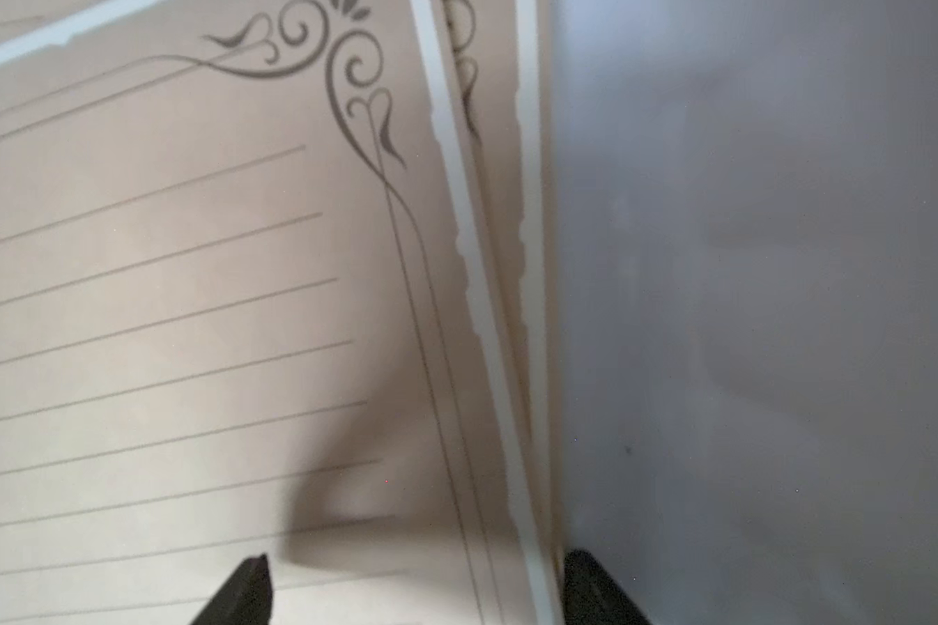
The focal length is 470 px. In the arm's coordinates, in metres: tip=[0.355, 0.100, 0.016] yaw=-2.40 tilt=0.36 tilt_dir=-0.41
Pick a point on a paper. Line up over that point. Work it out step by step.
Paper: at (109, 357)
Where the gripper would land: (408, 572)
Error right in the picture ≈ -0.064 m
Error up in the picture ≈ 0.041 m
Picture right, in the arm's axes = (cos(yaw), sin(yaw)) = (cos(-2.40), sin(-2.40)) = (-0.737, -0.675)
Picture up, in the arm's axes = (-sin(yaw), cos(yaw)) = (0.675, -0.737)
Move = error right × picture right + error up × picture up = -0.064 × (-0.737, -0.675) + 0.041 × (0.675, -0.737) = (0.075, 0.013) m
New position = tip + move = (0.355, 0.100) + (0.075, 0.013) = (0.430, 0.113) m
Length of the move = √(0.075² + 0.013²) = 0.076 m
Lined up already (within 0.02 m)? 0.076 ≥ 0.02, so no
